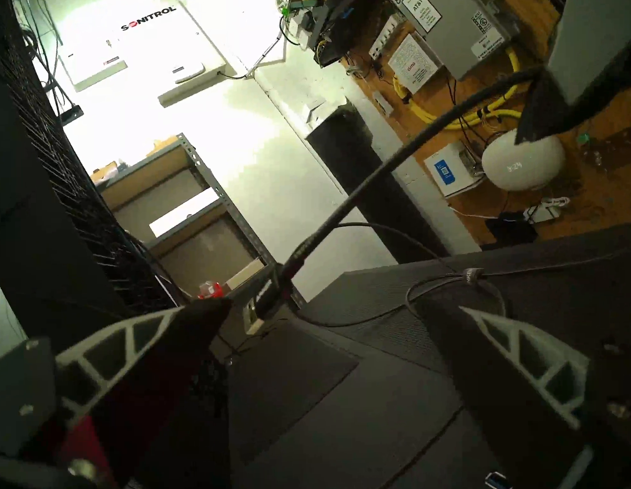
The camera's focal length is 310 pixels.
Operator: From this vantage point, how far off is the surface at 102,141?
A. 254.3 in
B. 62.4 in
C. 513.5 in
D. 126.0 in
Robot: B.
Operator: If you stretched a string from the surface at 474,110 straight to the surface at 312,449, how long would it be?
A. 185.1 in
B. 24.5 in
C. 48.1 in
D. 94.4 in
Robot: C.
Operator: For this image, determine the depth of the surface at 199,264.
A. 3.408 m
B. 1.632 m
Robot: B.
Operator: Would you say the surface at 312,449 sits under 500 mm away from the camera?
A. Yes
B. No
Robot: A.
